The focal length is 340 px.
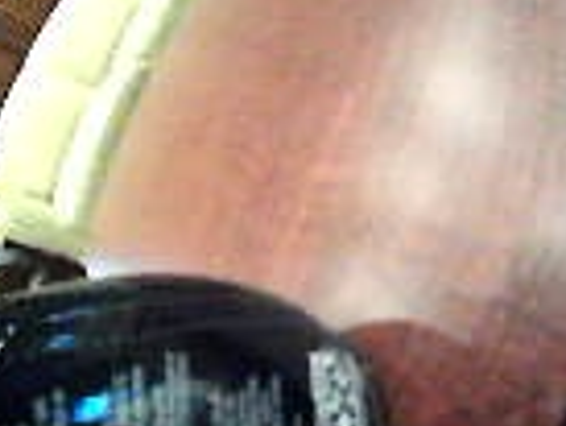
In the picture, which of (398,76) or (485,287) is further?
(398,76)

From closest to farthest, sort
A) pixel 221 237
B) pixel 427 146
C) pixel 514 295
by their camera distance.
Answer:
pixel 514 295
pixel 427 146
pixel 221 237

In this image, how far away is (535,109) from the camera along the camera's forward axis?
0.088 meters

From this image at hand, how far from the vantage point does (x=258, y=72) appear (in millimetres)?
215

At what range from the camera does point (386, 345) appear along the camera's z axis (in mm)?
101

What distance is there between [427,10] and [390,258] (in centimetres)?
11.6

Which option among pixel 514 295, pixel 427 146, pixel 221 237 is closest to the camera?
pixel 514 295

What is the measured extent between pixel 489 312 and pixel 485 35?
0.103 m

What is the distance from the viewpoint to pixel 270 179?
0.554ft

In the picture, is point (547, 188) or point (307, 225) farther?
point (307, 225)

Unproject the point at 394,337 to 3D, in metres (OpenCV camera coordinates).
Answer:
(0.036, 0.039, 0.101)

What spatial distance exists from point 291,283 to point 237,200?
0.064 m

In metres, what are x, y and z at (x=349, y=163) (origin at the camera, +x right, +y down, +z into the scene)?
(0.027, -0.020, 0.138)

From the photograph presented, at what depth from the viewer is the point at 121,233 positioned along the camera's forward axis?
0.295 metres

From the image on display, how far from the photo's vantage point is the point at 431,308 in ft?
0.314

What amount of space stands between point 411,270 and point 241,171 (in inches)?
4.49

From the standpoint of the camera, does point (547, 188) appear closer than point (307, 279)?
Yes

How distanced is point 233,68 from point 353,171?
0.517ft

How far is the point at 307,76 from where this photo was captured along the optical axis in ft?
0.577

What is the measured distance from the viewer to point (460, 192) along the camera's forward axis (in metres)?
0.101

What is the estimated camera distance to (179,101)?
299mm

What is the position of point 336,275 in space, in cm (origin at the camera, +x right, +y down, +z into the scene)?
(2.0, 2.3, 12.4)
